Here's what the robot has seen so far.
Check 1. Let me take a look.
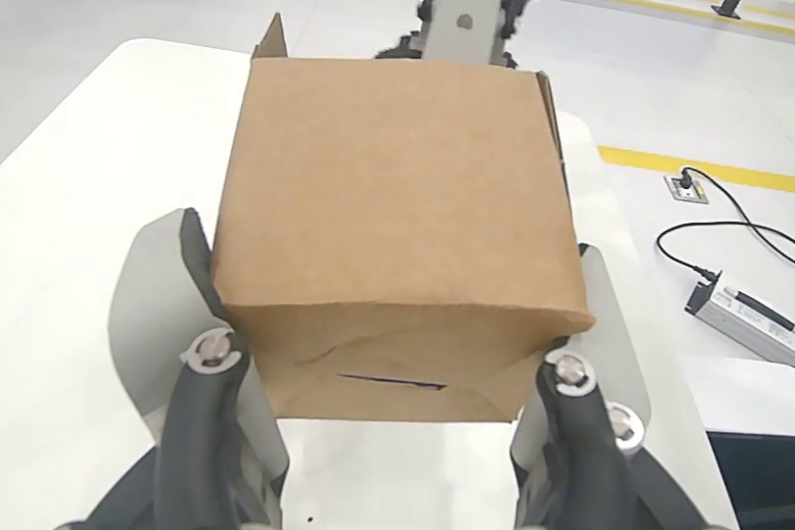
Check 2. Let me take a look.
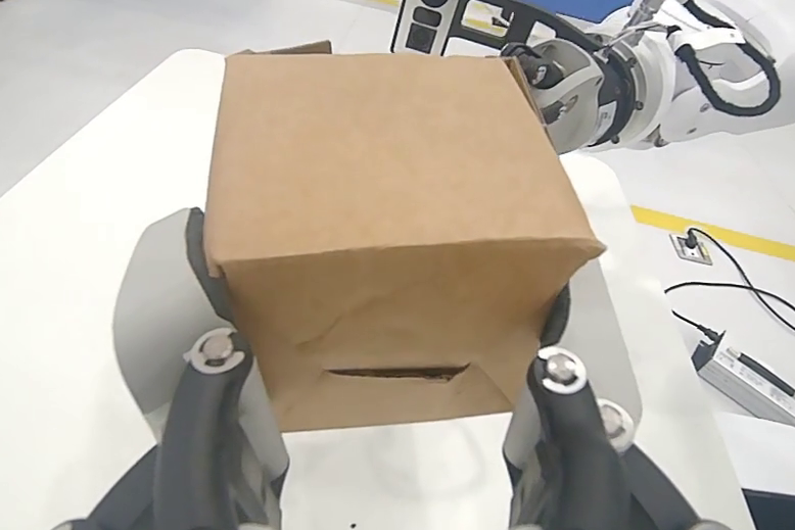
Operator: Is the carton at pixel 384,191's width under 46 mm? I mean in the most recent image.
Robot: no
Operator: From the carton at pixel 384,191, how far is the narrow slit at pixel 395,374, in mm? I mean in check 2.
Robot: 49 mm
